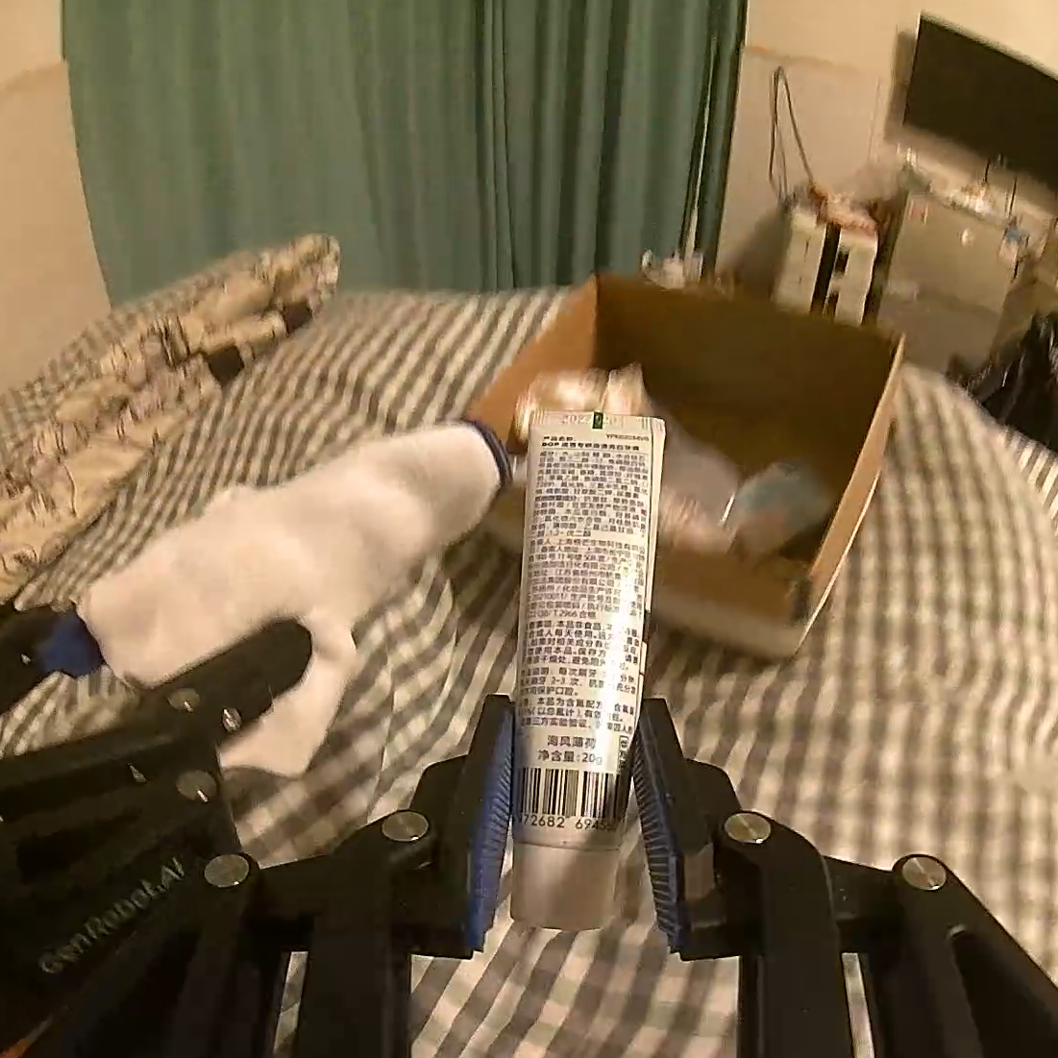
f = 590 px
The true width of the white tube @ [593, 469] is 0.9 in.
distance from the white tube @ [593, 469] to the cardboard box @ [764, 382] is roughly 12.5 in
